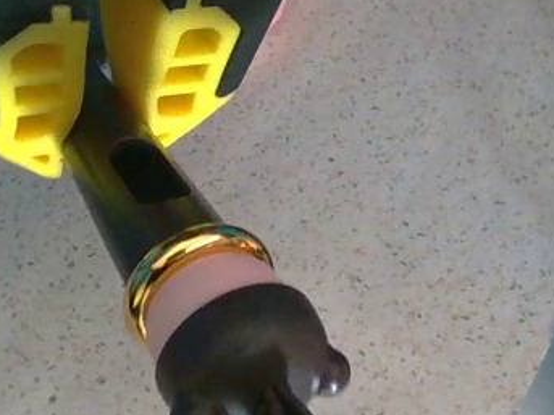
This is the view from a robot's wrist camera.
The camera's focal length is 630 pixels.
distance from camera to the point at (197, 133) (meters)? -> 0.375
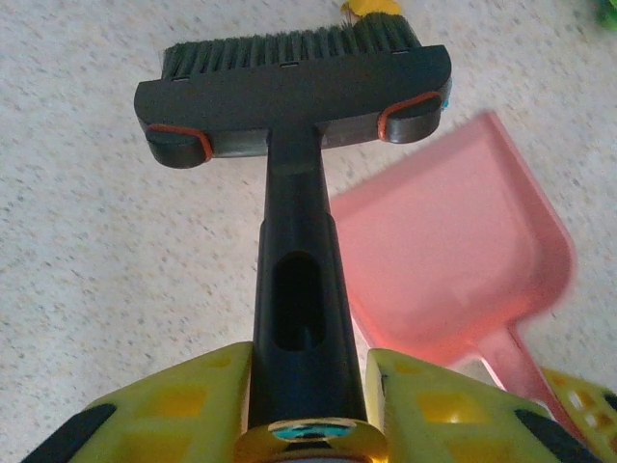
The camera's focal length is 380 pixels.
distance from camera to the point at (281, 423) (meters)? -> 0.068
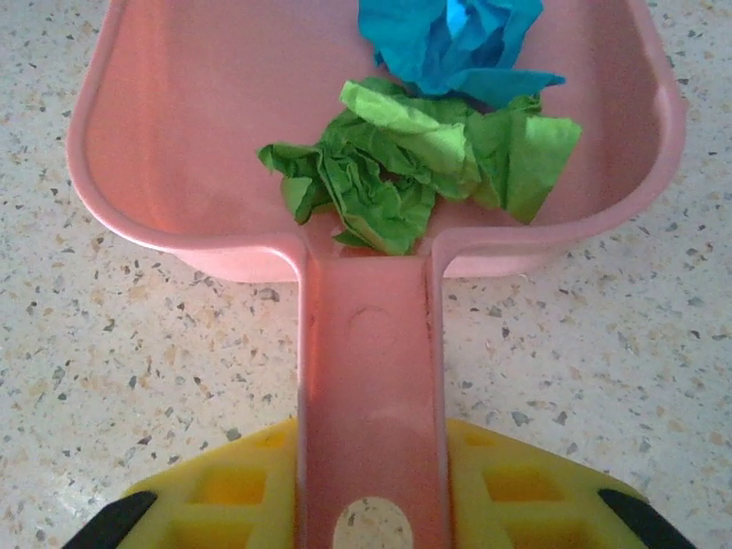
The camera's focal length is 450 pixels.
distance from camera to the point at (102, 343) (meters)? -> 0.120
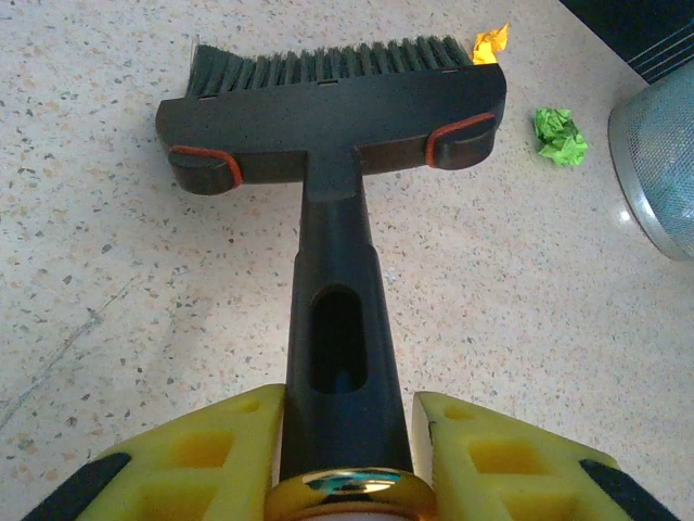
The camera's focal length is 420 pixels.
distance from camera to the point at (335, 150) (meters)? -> 0.141
